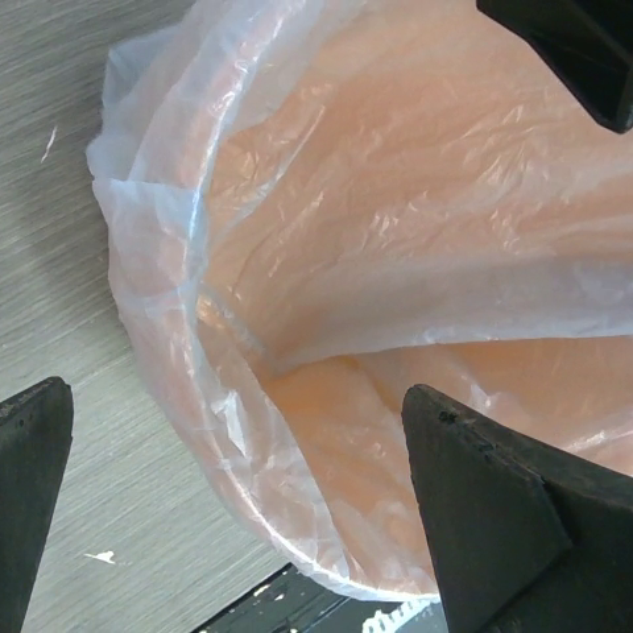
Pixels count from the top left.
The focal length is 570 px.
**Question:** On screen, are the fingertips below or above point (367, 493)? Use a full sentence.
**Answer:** The fingertips appear above point (367, 493) in the image.

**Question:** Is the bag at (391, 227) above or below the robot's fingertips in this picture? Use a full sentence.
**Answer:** The bag at (391, 227) appears above the robot's fingertips in the picture.

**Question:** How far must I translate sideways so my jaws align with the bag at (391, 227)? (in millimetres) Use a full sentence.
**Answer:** Relative to the jaws, the side-to-side position of the bag at (391, 227) is 85 millimetres to the right.

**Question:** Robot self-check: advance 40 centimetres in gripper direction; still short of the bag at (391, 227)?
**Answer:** no

